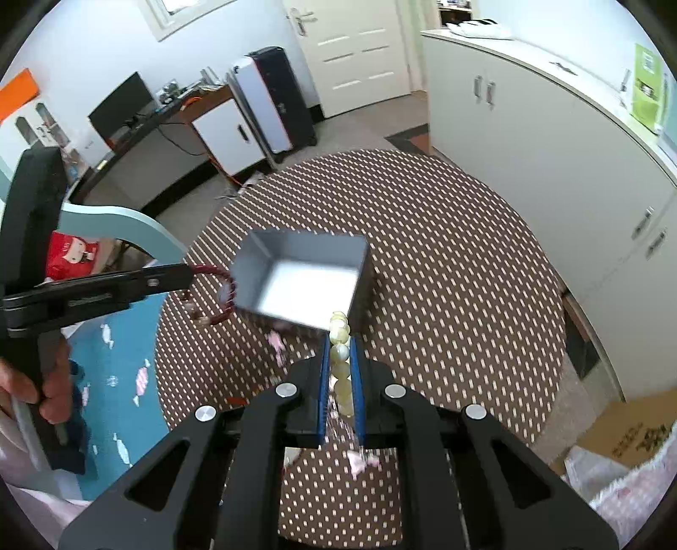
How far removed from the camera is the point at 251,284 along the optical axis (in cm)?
30.1

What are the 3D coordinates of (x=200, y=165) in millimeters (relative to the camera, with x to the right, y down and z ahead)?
(-1146, -921, 1809)

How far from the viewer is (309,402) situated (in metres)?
0.077

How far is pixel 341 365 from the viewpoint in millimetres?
118

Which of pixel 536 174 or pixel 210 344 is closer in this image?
pixel 210 344

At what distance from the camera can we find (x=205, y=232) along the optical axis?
15.76 inches

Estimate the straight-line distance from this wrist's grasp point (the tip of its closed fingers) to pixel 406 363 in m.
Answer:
0.127

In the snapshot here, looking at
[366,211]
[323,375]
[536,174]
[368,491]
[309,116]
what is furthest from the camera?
[309,116]

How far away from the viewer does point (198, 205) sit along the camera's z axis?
5.585ft

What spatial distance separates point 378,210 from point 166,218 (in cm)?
211.6

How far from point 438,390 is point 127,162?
8.015 ft

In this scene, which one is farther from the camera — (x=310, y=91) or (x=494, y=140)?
(x=310, y=91)

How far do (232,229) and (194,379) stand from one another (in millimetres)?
231

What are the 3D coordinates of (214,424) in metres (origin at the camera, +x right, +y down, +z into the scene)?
(-0.036, 0.042, 0.060)

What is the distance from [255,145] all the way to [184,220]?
0.800 meters

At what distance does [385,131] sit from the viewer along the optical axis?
63.64 inches

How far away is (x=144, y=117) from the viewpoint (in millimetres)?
1170

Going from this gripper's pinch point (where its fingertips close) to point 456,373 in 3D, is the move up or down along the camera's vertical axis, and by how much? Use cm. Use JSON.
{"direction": "down", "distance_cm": 5.3}

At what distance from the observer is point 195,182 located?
187.4 cm

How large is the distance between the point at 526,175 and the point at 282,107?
138.8 cm

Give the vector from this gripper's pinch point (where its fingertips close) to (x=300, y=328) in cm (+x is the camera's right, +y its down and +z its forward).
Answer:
(-3.4, 0.8, 9.1)

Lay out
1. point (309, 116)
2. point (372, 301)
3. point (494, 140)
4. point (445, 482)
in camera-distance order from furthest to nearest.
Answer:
point (309, 116) → point (494, 140) → point (372, 301) → point (445, 482)

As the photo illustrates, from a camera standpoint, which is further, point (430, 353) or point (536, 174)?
point (536, 174)

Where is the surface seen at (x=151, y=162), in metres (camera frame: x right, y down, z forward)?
(-1.540, -0.938, 1.589)

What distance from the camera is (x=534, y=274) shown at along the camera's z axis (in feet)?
0.766

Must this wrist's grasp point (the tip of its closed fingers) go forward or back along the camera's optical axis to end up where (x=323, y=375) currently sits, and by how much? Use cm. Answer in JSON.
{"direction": "back", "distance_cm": 3.7}

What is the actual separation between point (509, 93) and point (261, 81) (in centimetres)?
127.6
